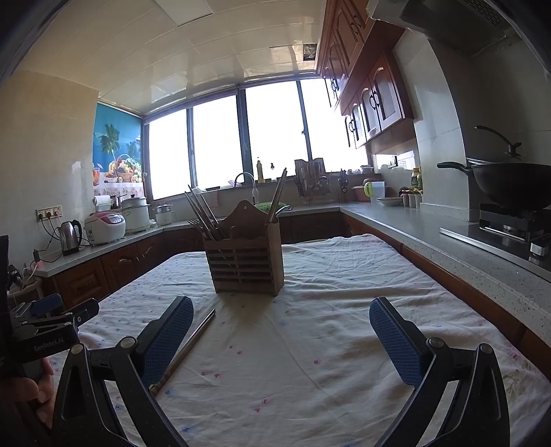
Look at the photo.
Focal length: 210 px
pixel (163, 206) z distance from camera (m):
1.82
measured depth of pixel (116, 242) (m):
1.10
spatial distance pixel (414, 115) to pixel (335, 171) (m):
1.33
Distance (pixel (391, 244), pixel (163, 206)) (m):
1.93
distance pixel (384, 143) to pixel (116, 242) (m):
2.05
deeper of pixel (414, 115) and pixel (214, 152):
pixel (214, 152)
